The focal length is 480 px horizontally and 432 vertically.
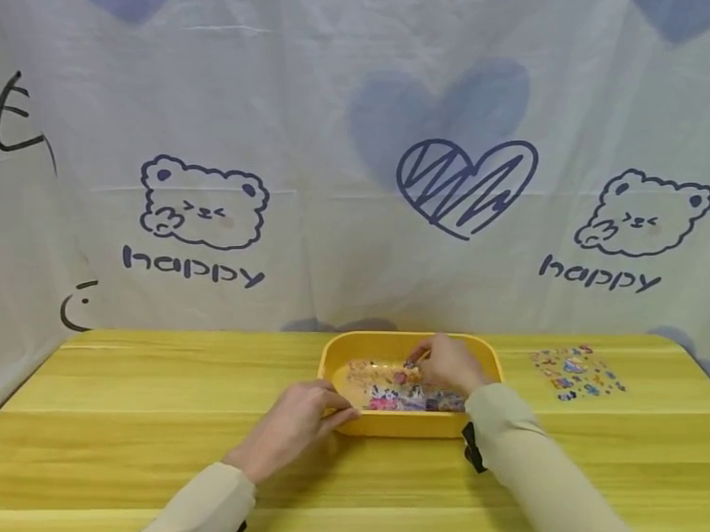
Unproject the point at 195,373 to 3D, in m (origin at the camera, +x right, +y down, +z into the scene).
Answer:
(-0.233, 0.174, 0.746)

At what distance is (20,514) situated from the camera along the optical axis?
54.7 centimetres

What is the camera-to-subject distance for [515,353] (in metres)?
0.773

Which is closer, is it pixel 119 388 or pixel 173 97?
pixel 173 97

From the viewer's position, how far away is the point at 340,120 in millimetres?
577

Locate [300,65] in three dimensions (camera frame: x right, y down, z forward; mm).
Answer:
(-62, -254, 542)

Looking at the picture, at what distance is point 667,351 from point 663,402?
13.7cm

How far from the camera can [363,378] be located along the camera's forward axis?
2.311 ft

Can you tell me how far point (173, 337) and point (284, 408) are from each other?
366mm

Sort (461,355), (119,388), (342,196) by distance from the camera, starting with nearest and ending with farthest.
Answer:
(461,355) < (342,196) < (119,388)

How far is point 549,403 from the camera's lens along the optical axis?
2.193 ft

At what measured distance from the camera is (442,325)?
31.63 inches

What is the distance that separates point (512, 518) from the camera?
526mm

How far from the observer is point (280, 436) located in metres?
0.507

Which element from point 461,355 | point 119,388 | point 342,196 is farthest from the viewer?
point 119,388

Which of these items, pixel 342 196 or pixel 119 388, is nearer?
pixel 342 196

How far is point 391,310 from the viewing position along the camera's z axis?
78.9 cm

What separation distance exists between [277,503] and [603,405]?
1.481ft

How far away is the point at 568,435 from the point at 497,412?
0.228 meters

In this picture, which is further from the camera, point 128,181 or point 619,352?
point 619,352

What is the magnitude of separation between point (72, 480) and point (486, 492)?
46.7 centimetres

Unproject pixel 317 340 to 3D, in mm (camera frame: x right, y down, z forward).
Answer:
(-61, 138, 820)

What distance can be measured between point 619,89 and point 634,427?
1.602ft
